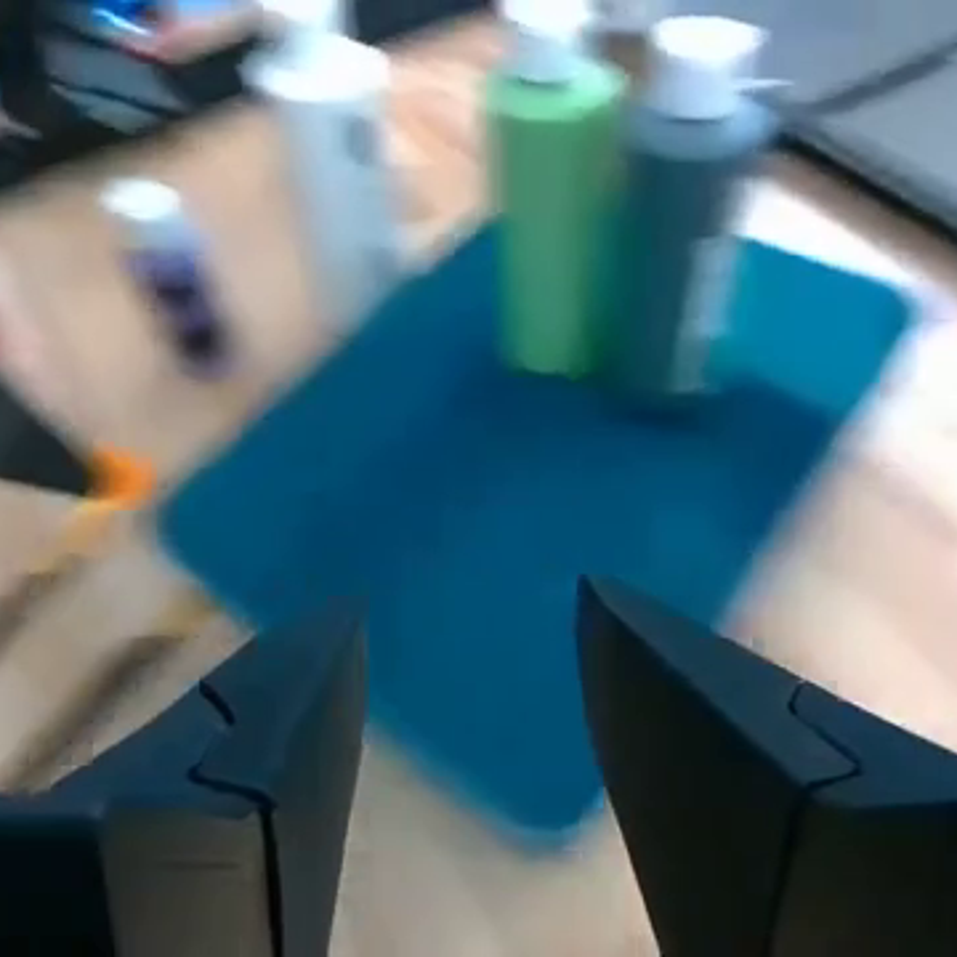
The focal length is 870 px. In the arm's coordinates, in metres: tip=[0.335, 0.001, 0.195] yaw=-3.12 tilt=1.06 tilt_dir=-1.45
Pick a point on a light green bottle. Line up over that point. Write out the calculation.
Light green bottle: at (556, 91)
Going straight down, the gripper lands at: (562, 947)
Error right in the picture ≈ 0.032 m
Error up in the picture ≈ 0.250 m
Picture right, in the arm's axes = (cos(yaw), sin(yaw)) = (cos(-3.12), sin(-3.12)) = (-1.000, -0.022)
Picture up, in the arm's axes = (-sin(yaw), cos(yaw)) = (0.022, -1.000)
Move = error right * picture right + error up * picture up = 0.032 * (-1.000, -0.022) + 0.250 * (0.022, -1.000) = (-0.027, -0.251) m
Goal = tip + move = (0.335, 0.001) + (-0.027, -0.251) = (0.308, -0.250) m
Distance to move = sqrt((-0.027)^2 + (-0.251)^2) = 0.252 m
Lined up already (within 0.02 m)? 0.252 >= 0.02, so no
